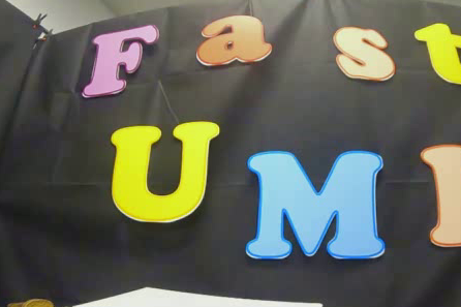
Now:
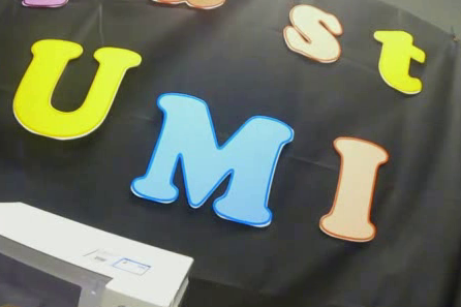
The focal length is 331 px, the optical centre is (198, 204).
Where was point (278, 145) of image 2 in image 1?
[371, 175]
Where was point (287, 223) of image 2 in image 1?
[401, 246]
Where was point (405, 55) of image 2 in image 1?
[450, 46]
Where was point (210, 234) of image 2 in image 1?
[331, 276]
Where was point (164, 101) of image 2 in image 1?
[254, 163]
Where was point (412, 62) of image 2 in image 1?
[459, 51]
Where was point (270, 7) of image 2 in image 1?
[314, 41]
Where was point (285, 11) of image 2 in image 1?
[329, 40]
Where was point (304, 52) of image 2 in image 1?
[362, 75]
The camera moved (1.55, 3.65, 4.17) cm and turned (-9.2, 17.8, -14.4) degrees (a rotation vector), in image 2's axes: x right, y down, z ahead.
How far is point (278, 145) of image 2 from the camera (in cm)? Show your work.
Match in image 1: (371, 175)
Lens distortion: too large to triangulate
Estimated depth: about 78.5 cm
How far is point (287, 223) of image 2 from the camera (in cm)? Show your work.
Match in image 1: (401, 246)
Lens distortion: too large to triangulate
Estimated depth: about 77.8 cm
